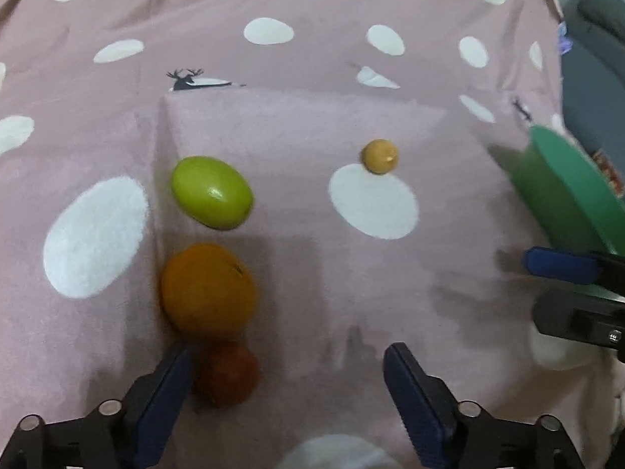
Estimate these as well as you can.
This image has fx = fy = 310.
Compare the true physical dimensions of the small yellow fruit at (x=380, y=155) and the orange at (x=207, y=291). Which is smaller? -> The small yellow fruit
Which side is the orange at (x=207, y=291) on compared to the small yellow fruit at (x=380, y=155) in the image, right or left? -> Left
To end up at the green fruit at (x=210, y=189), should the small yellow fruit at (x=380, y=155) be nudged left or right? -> Left
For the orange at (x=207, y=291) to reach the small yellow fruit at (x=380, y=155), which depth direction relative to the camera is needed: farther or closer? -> Farther
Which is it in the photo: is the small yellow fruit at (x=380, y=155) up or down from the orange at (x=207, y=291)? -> Up
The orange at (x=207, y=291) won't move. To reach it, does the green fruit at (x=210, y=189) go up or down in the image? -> Down
